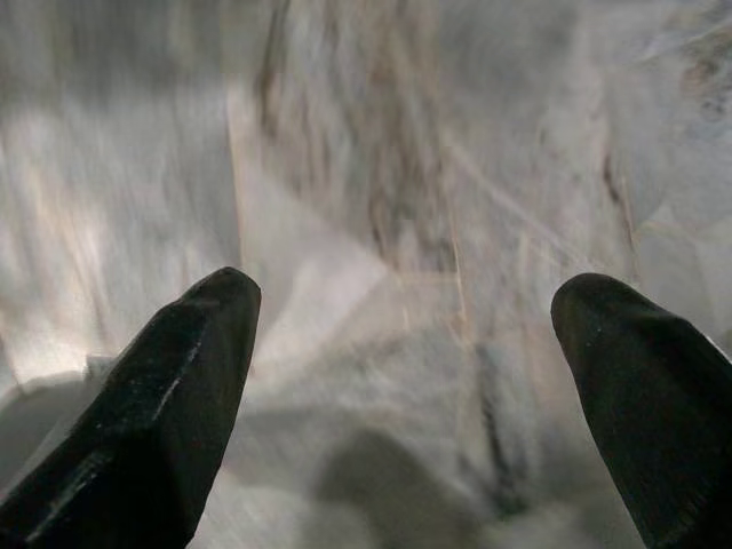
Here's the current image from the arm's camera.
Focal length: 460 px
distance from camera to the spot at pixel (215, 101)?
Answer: 25.8 in
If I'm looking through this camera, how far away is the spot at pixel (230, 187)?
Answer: 25.6 in
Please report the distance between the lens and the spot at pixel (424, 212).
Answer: 28.1 in
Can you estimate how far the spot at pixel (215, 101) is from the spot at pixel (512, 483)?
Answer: 28.8 in
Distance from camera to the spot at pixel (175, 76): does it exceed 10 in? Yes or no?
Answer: yes
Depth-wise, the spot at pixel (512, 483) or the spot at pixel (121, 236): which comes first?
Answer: the spot at pixel (121, 236)
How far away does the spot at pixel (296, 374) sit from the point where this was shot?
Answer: 25.8 in
